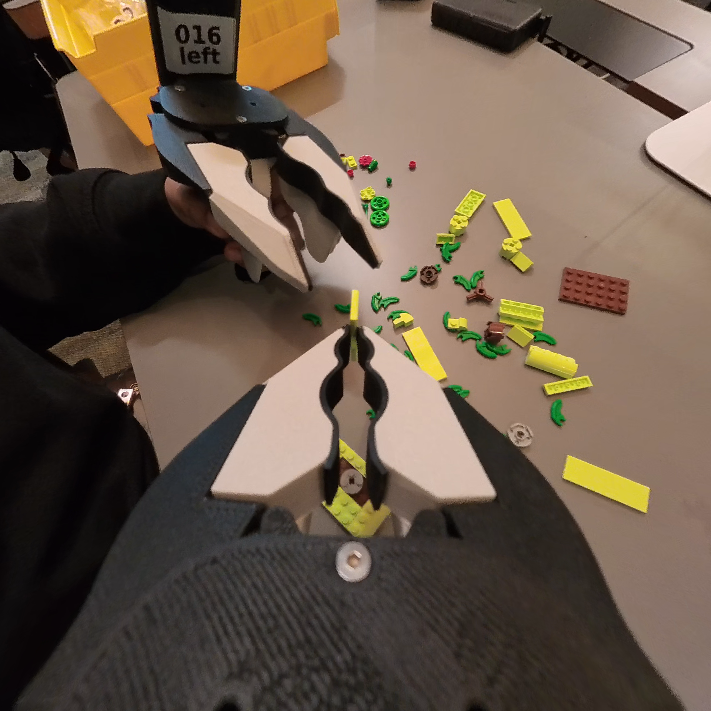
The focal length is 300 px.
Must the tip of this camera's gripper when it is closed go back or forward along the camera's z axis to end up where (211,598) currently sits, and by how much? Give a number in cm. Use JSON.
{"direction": "back", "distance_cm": 10.7}

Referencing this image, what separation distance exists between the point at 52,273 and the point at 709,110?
2.067 ft

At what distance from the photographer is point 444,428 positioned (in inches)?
3.15

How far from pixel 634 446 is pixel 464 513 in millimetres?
222

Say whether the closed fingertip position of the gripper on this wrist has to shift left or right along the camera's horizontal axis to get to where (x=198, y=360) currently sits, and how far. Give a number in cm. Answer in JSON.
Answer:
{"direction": "left", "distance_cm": 13.8}

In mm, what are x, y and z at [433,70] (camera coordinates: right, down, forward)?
(98, -360, 376)

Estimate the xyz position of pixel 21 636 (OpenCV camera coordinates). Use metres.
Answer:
(-0.172, 0.145, 0.154)

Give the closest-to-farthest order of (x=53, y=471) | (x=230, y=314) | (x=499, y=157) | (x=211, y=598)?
(x=211, y=598) < (x=53, y=471) < (x=230, y=314) < (x=499, y=157)

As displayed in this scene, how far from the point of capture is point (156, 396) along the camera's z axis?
0.835 feet

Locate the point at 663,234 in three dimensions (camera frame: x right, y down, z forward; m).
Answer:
(0.267, -0.104, 0.258)

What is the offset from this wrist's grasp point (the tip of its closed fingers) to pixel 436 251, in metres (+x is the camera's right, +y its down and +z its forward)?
(0.076, -0.082, 0.125)

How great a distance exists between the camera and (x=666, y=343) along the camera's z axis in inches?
8.86

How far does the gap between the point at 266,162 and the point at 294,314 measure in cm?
11.6

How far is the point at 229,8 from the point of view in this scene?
0.16m

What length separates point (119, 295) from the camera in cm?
26.9

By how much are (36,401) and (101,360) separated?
113.7 cm

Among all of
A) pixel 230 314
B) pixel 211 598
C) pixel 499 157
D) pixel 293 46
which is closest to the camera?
pixel 211 598

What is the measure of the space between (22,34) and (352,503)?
818 millimetres

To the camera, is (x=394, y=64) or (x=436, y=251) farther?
(x=394, y=64)

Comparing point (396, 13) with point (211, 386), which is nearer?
point (211, 386)

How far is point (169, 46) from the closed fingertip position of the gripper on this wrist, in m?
0.18

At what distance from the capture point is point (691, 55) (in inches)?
13.22

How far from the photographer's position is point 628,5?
381 mm

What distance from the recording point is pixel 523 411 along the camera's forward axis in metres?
0.22

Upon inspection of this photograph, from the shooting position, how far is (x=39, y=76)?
510mm

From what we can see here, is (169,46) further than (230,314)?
No

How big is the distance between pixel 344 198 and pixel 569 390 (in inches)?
7.99
